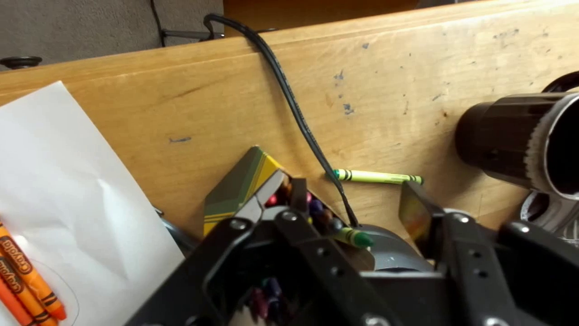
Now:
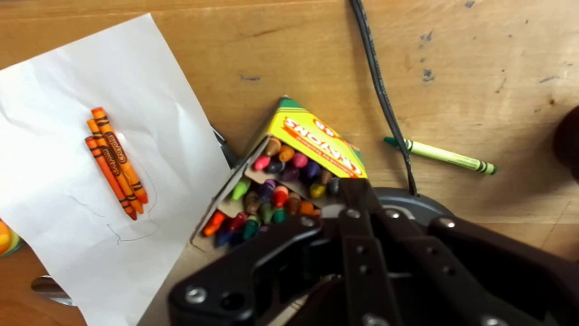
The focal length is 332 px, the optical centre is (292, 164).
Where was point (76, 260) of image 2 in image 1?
out of view
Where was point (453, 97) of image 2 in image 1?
[372, 124]
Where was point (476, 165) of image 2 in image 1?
[407, 179]
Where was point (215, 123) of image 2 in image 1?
[148, 195]
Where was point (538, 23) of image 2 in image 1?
[418, 55]
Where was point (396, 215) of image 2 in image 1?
on the gripper
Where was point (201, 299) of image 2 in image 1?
on the gripper
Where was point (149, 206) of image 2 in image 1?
[69, 321]
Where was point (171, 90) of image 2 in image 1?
[92, 165]
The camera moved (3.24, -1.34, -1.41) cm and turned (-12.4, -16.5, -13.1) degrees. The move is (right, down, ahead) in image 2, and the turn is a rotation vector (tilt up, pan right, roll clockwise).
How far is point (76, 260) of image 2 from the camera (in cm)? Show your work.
Match in image 1: out of view, so can't triangulate
Depth ≈ 32.1 cm
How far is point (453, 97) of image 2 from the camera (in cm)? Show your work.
Match in image 1: (372, 124)
Lens distortion: small
Without the rotation = (372, 124) rotated by (12.4, 16.5, 13.1) degrees = (509, 73)
Disparity in x = 509 − 453 = 56 px
Pixels from centre = 509 − 292 = 217 px
Depth = (focal length × move right − pixels from centre × move ahead) / disparity = (332 × 3.24 − 217 × (-1.41)) / 56 = (1075.68 − (-305.97)) / 56 = 1381.65 / 56 = 24.7 cm
